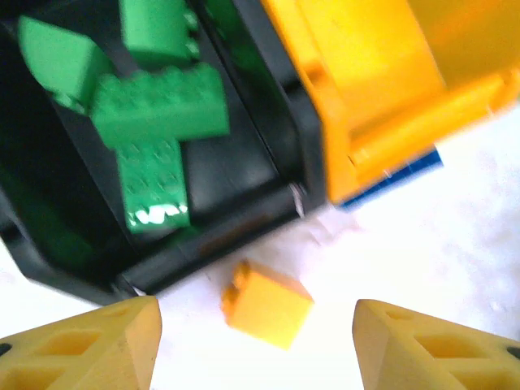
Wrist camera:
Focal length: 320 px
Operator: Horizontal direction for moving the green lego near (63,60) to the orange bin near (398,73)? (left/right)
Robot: Right
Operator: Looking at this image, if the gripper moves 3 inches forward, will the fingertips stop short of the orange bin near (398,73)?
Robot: Yes
